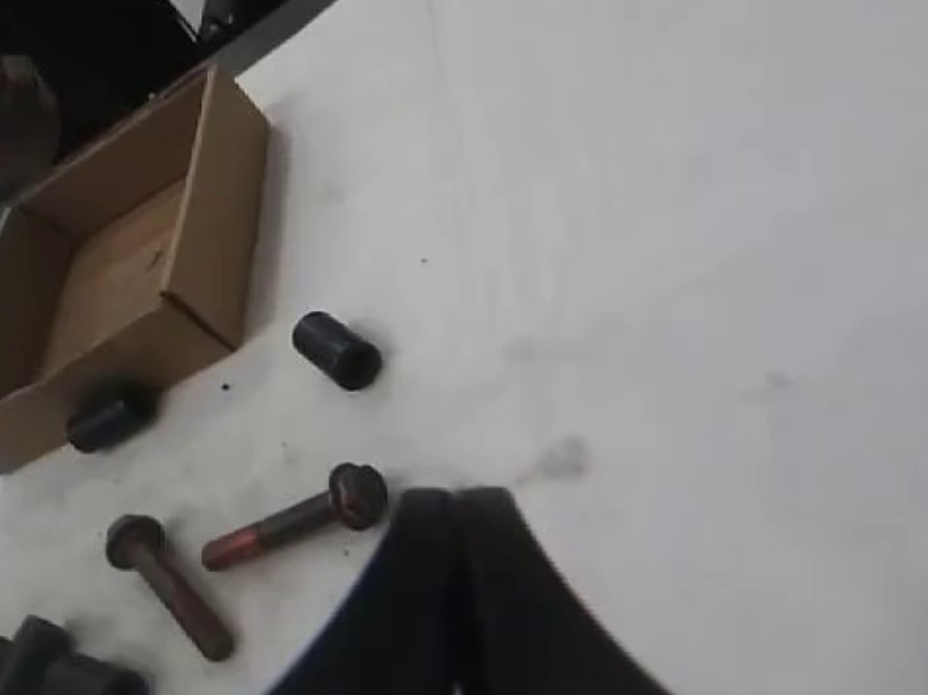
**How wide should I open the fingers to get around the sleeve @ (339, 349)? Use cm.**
Around 1.7 cm across.

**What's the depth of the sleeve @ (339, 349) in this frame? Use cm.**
About 31.8 cm from the camera.

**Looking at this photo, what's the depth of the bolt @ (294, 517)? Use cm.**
About 29.7 cm from the camera.

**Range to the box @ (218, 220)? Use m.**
Approximately 0.394 m.

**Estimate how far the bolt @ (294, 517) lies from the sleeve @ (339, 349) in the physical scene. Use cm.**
The distance is about 5.6 cm.

